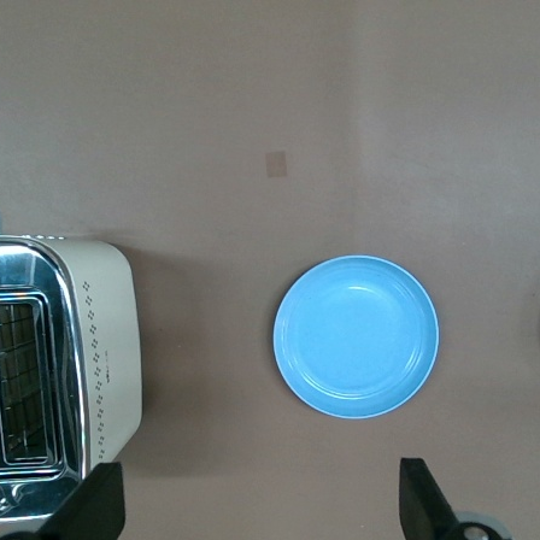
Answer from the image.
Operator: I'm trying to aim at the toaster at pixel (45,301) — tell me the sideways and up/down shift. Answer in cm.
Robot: Left: 19.7 cm, then up: 3.6 cm
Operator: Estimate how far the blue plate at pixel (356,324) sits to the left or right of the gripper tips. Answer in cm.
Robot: Right: 8.5 cm
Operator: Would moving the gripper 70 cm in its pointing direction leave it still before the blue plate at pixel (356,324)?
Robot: Nope
